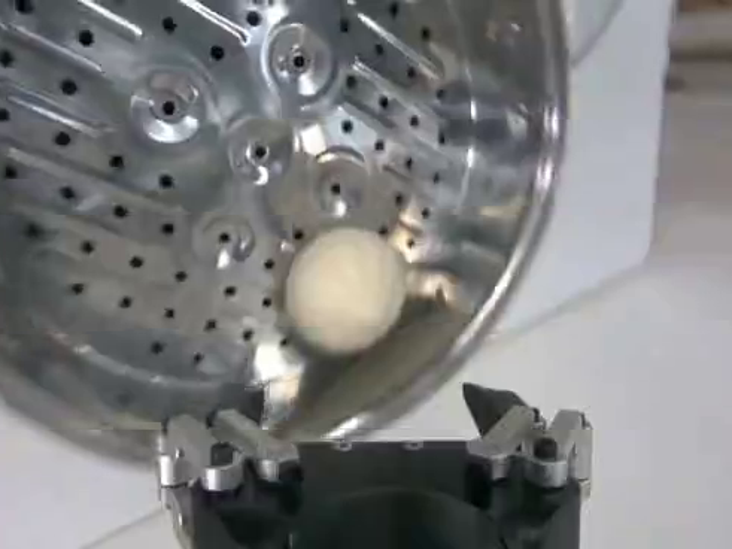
| pixel (249,322) z distance from camera | 294mm |
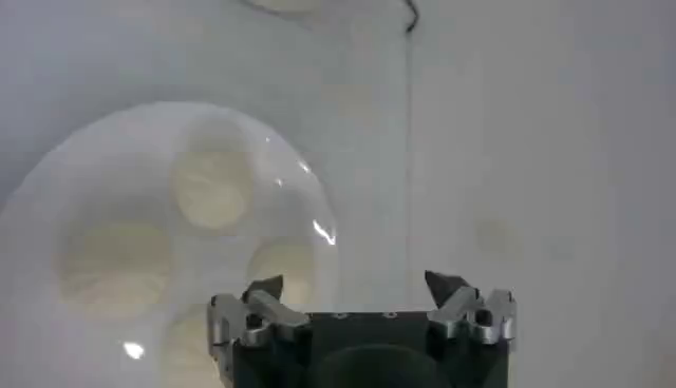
| pixel (77,240) z distance from camera | 267mm |
